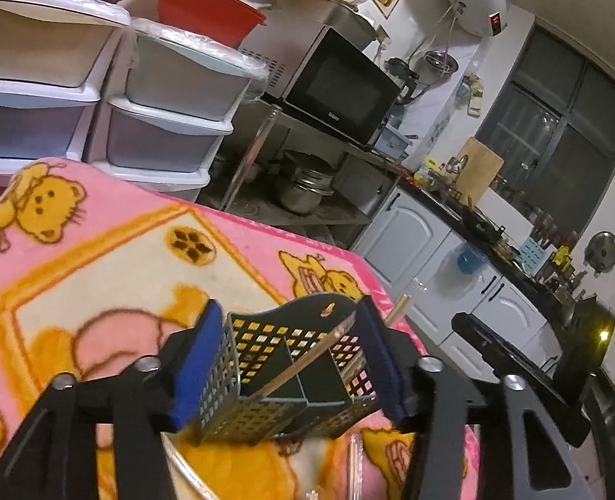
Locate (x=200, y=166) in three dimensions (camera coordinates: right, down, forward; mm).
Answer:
(-290, -229, 767)

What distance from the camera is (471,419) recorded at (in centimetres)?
6.9

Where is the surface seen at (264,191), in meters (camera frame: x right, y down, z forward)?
(-0.171, -0.236, 1.185)

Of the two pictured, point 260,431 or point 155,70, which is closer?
point 260,431

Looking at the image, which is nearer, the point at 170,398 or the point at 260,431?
the point at 170,398

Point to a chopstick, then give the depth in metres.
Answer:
[310, 356], 0.170 metres

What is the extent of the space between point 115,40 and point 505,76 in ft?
8.06

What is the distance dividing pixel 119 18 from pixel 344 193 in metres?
1.66

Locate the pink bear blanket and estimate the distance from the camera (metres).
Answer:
(100, 276), 0.306 metres

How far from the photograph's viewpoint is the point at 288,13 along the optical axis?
730 mm

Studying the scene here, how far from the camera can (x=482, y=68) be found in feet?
5.65

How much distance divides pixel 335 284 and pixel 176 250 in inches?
12.82

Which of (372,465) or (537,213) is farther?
(537,213)

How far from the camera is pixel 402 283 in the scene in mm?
1764

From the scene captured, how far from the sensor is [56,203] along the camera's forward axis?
0.33m

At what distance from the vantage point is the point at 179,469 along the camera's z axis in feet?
0.64

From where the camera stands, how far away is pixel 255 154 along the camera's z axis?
2.491ft

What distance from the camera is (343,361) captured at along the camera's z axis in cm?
32.6

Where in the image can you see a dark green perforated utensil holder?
[281,393]

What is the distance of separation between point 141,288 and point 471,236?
5.309 ft
